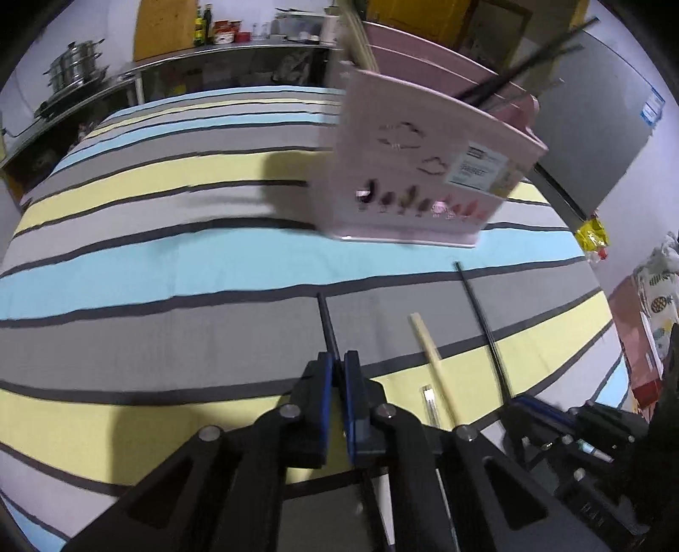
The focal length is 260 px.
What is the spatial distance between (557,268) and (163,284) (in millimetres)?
363

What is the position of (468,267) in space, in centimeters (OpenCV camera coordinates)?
(10.3, -1.9, 18.4)

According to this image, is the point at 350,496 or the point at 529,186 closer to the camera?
the point at 350,496

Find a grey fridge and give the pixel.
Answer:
[594, 139]

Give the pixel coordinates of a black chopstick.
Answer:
(327, 325)

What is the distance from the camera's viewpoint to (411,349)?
5.53 inches

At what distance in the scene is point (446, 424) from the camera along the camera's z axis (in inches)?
4.78

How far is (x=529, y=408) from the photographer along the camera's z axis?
0.385 feet

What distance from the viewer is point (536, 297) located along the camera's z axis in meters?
0.19

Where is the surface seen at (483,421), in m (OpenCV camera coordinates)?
(0.090, 0.078, 0.125)

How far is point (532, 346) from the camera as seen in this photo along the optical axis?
16.0cm

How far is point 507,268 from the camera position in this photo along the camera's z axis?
195 millimetres

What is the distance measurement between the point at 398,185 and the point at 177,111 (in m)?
0.33

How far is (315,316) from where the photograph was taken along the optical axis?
139mm

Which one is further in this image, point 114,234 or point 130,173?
point 130,173

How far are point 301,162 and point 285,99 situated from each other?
206mm

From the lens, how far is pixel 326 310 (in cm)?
14.2

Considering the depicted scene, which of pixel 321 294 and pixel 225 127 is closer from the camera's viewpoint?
pixel 321 294

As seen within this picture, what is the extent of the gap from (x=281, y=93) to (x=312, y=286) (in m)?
0.39
